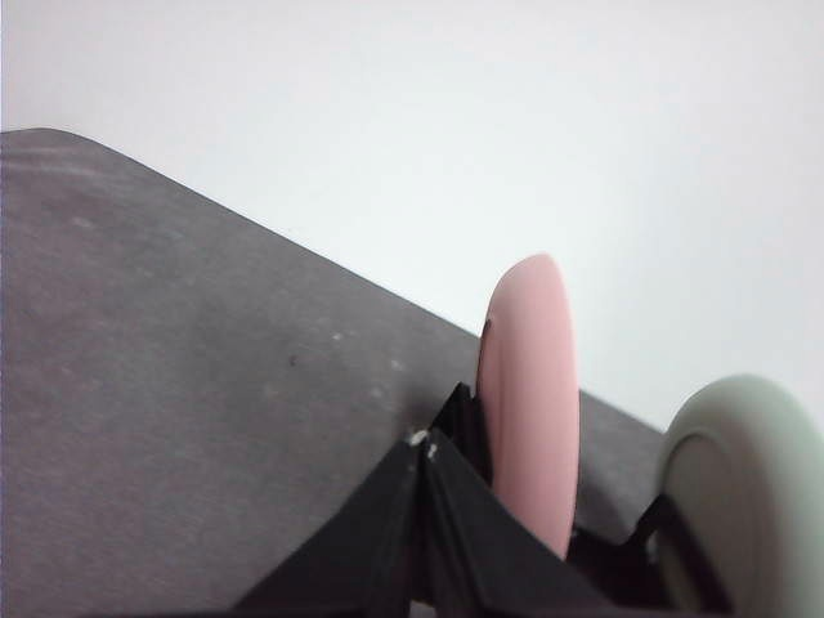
How far are the fingers' ends from the green plate located at [746, 496] (cm)? Just the number.
27.4
Is the pink plate located at [531, 393] beyond where the jaws end up after a 10 cm advance along their pointing direction? Return a boolean.
true
Is the pink plate located at [531, 393] to the gripper's left or to its right?
right
